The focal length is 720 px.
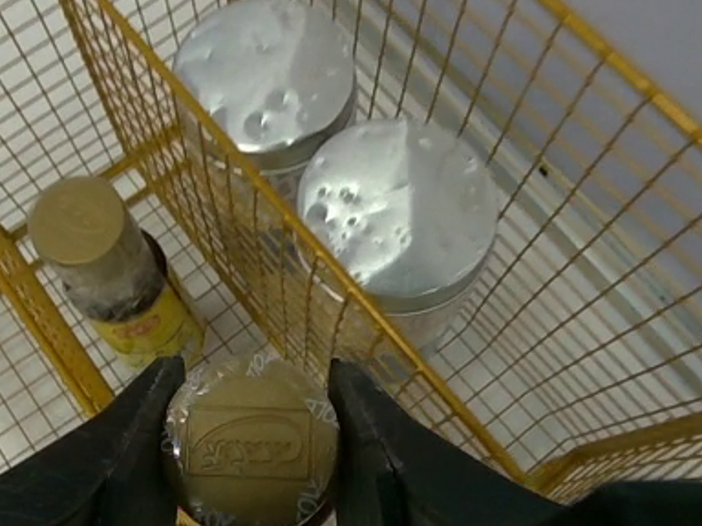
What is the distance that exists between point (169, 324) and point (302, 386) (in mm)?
164

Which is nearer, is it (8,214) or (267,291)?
(267,291)

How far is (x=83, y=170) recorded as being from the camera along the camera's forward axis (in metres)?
0.406

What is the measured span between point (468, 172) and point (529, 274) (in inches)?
8.33

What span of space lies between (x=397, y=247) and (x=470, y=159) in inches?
1.38

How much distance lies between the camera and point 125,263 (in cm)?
20.9

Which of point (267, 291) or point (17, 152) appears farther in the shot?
point (17, 152)

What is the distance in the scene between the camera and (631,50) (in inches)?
14.51

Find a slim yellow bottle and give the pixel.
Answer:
(249, 457)

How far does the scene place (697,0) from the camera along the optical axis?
0.326 metres

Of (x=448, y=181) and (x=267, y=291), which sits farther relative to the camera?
(x=267, y=291)

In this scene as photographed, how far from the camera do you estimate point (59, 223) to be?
19.7cm

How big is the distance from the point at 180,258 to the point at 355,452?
0.993 feet

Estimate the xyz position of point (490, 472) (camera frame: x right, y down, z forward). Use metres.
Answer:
(0.017, 0.025, 0.090)

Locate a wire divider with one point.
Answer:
(134, 77)

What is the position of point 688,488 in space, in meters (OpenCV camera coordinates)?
(0.016, 0.011, 0.036)

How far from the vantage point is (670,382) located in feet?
1.311

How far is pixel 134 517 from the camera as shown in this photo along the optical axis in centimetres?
9.3

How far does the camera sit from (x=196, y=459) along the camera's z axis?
0.345 feet
